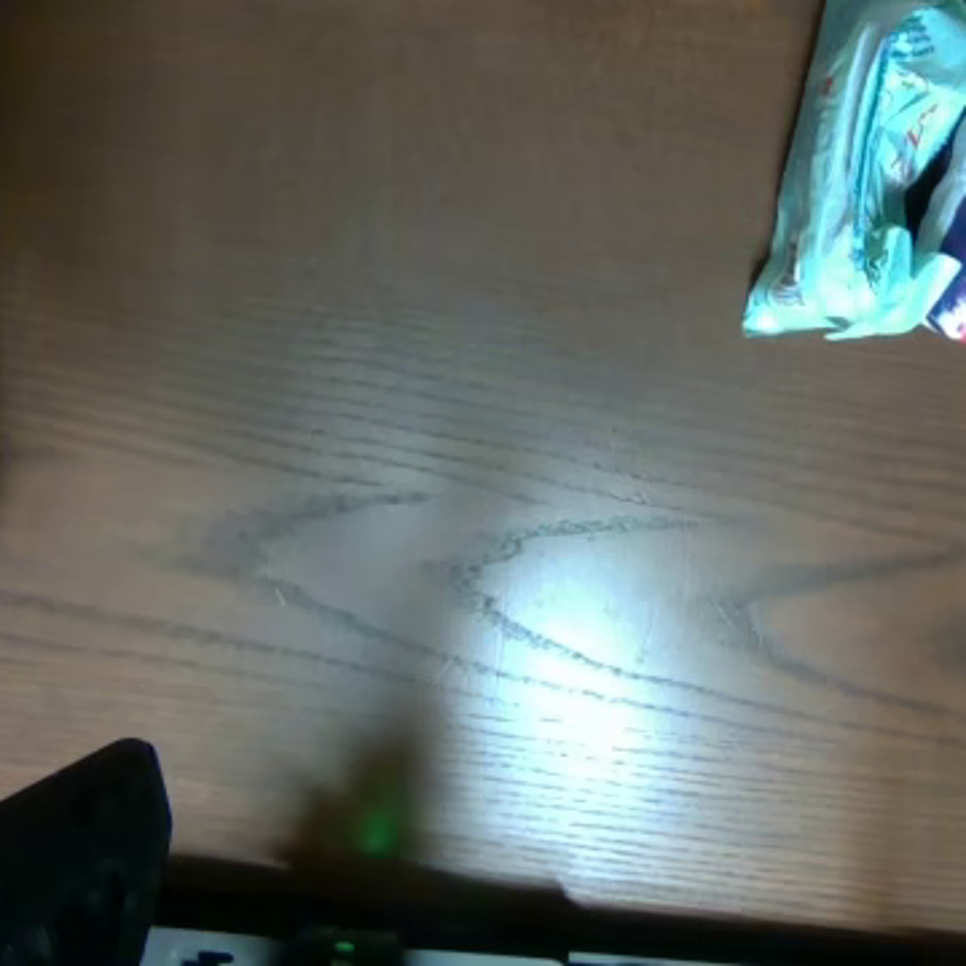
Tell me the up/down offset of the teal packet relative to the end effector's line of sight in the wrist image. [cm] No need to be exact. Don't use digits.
Up: seven centimetres.

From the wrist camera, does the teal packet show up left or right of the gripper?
Right.

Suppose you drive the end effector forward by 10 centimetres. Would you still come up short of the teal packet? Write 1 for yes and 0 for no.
1

